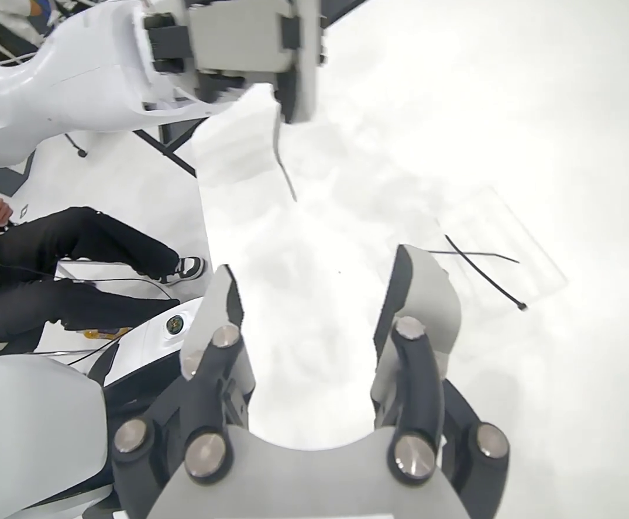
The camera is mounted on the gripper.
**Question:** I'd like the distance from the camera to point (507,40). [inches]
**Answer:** 12.0 in.

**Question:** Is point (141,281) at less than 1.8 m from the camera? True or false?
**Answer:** True.

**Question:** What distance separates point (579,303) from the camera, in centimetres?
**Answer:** 20.9 cm.

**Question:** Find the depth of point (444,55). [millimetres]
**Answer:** 332 mm.

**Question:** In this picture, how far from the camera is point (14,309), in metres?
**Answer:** 0.759 m.

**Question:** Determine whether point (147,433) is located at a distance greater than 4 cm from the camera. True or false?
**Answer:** True.

